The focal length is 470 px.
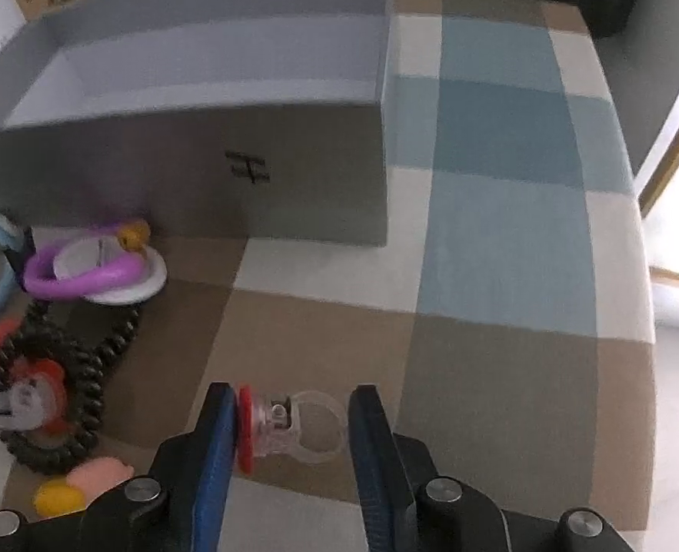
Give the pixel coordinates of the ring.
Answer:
[288, 427]

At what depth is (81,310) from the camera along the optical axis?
0.163 m

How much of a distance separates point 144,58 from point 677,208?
466 mm

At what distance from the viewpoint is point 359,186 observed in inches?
5.56

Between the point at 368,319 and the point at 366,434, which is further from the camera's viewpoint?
the point at 368,319

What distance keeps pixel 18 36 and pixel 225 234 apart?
0.502 feet

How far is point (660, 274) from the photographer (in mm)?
475

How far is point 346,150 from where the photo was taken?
129mm

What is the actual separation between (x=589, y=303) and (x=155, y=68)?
0.226 m

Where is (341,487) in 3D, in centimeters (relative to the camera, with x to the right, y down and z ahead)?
(0.2, 6.0, 12.7)

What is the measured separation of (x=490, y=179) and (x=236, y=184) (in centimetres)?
9.7

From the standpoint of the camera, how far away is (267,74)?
215 mm

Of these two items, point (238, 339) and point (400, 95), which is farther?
point (400, 95)

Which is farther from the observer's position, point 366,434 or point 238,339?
point 238,339

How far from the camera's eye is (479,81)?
0.208 m

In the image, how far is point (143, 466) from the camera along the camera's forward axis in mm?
133

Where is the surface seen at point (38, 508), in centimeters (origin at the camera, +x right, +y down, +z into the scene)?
(-8.6, 6.9, 10.5)

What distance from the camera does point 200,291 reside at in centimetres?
16.4
